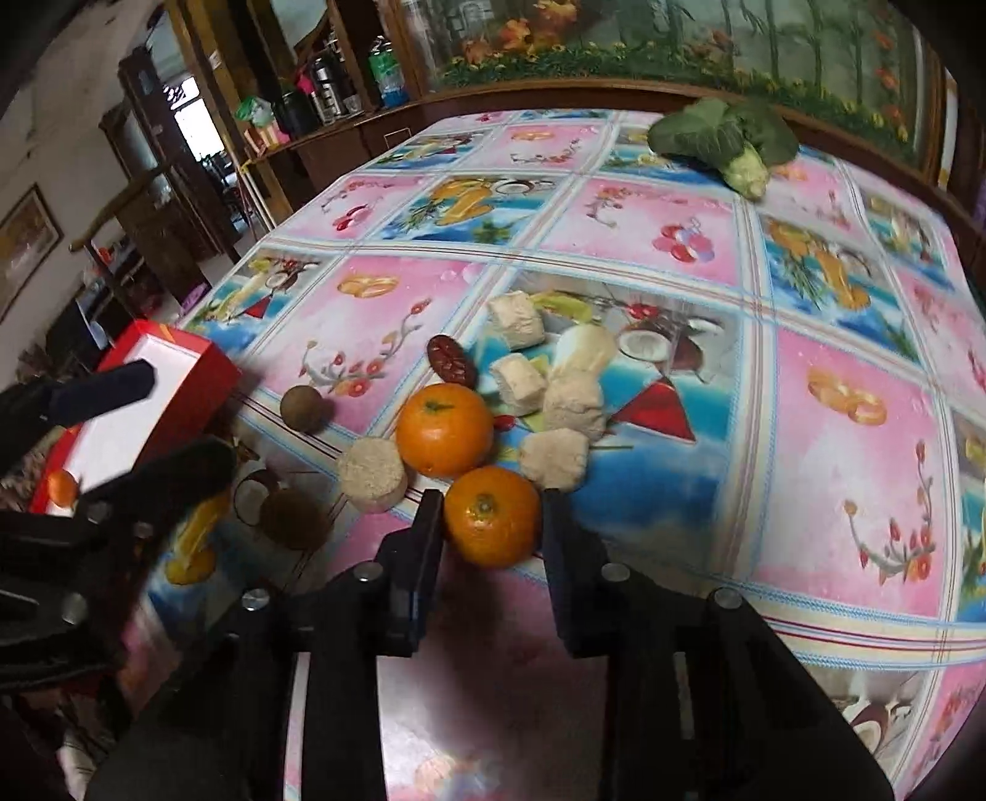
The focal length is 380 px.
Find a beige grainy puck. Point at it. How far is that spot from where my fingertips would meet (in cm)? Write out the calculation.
Where the fingertips would meet: pixel (491, 511), depth ≈ 12.9 cm
Beige grainy puck: pixel (371, 468), depth ≈ 13.7 cm
Ahead = object depth - fingertip depth = 13.7 - 12.9 = 0.8 cm
Right of the fingertips ≈ -4.5 cm
Down from the fingertips ≈ -1.3 cm
Distance = √(ahead² + right² + down²) = √(0.8² + (-4.5)² + (-1.3)²) = 4.8 cm
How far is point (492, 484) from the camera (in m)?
0.11
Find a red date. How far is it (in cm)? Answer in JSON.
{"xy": [450, 363], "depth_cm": 16.3}
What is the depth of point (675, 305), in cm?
17.3
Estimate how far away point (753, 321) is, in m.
0.16
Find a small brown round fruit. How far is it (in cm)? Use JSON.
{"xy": [302, 407], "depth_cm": 16.3}
